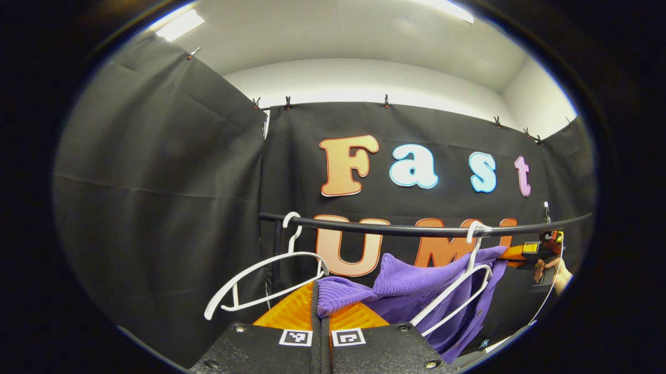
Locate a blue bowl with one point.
The camera can't see the blue bowl from here.

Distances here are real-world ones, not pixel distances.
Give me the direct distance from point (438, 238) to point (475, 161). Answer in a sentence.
Measured in 3D, the distance from point (438, 238) to point (475, 161) is 45.1 cm.

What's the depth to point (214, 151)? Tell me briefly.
The depth of point (214, 151) is 58.0 cm.

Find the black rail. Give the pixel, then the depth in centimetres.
(413, 231), 23.9 cm

